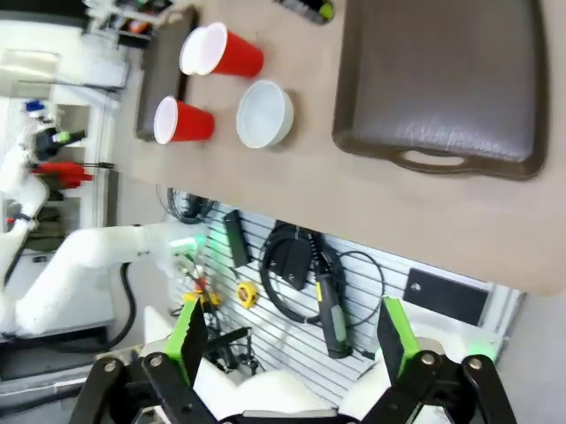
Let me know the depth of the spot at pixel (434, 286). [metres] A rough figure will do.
0.50 metres
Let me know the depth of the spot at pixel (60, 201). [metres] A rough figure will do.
3.43 metres
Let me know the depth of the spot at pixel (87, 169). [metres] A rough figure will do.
3.62 metres
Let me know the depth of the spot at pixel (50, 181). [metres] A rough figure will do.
3.14 metres
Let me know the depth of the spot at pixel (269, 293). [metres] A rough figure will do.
0.77 metres
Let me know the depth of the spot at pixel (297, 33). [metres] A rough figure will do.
0.50 metres
